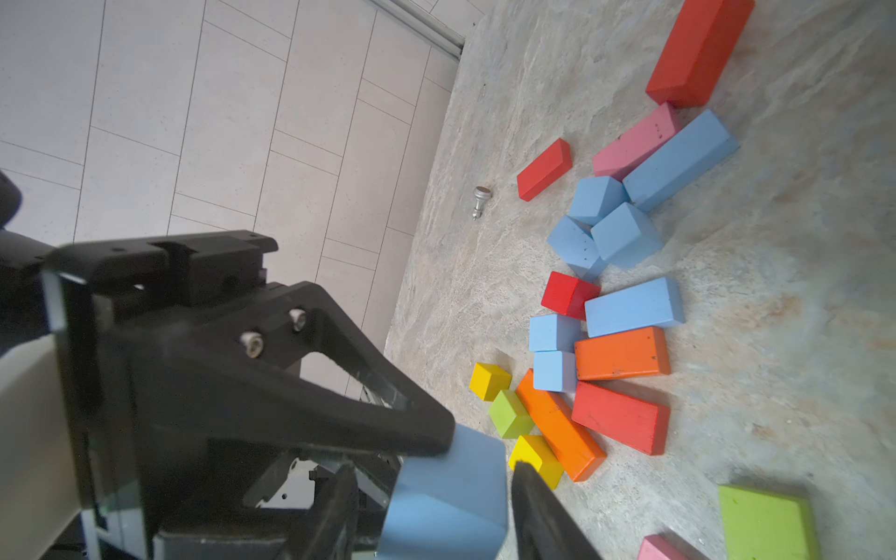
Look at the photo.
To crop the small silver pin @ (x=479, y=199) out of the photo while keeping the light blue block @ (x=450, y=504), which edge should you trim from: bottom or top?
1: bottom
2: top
2
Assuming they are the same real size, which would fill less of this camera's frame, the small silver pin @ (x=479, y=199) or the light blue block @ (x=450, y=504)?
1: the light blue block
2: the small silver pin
2
